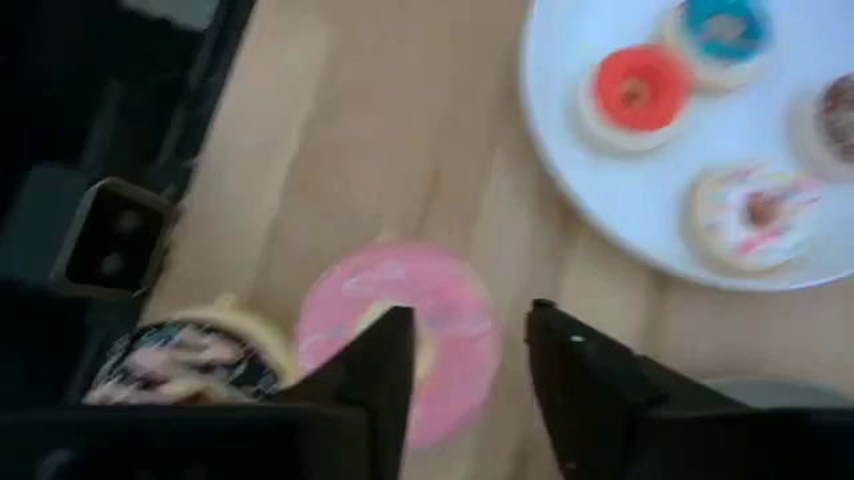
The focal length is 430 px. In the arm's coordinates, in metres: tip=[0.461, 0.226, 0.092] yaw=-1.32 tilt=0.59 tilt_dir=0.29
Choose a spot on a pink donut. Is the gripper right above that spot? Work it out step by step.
Pink donut: pixel (461, 323)
Going straight down, the gripper lands at: (460, 325)
Offset right in the picture ≈ 0.000 m
Offset up in the picture ≈ 0.000 m
Picture right, in the arm's axes = (cos(yaw), sin(yaw)) = (cos(-1.32), sin(-1.32)) = (0.248, -0.969)
Picture up, in the arm's axes = (-sin(yaw), cos(yaw)) = (0.969, 0.248)
Move = offset right * picture right + offset up * picture up = 0.000 * (0.248, -0.969) + 0.000 * (0.969, 0.248) = (0.000, 0.000) m
New position = tip + move = (0.461, 0.226) + (0.000, 0.000) = (0.461, 0.226) m
Length of the move = sqrt(0.000^2 + 0.000^2) = 0.000 m
Lined up (within 0.02 m)? 0.000 < 0.02, so yes
